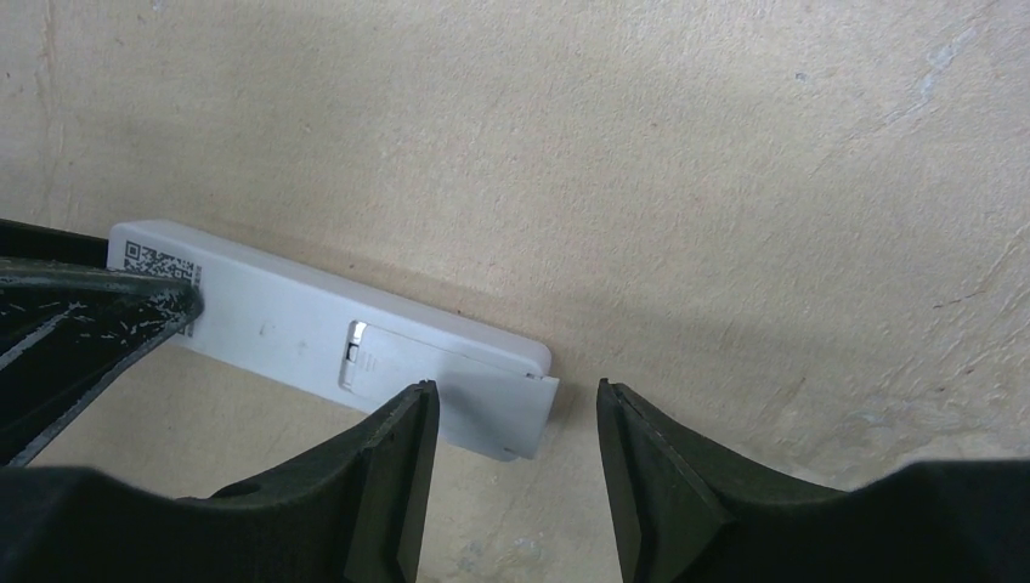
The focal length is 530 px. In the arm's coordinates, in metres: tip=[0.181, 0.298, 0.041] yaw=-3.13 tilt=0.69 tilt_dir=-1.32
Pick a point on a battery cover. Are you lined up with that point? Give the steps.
Battery cover: pixel (486, 407)
Going straight down, the gripper lands at: (523, 384)
Gap right in the picture ≈ -0.011 m
Gap up in the picture ≈ -0.008 m
Picture right, in the arm's axes = (cos(yaw), sin(yaw)) = (cos(-3.13), sin(-3.13)) = (-1.000, -0.012)
Picture up, in the arm's axes = (-sin(yaw), cos(yaw)) = (0.012, -1.000)
Move = gap right * picture right + gap up * picture up = -0.011 * (-1.000, -0.012) + (-0.008) * (0.012, -1.000) = (0.011, 0.008) m
Goal = tip + move = (0.181, 0.298) + (0.011, 0.008) = (0.192, 0.306) m
Length of the move = sqrt(0.011^2 + 0.008^2) = 0.014 m
Lined up (within 0.02 m)? 0.014 < 0.02, so yes
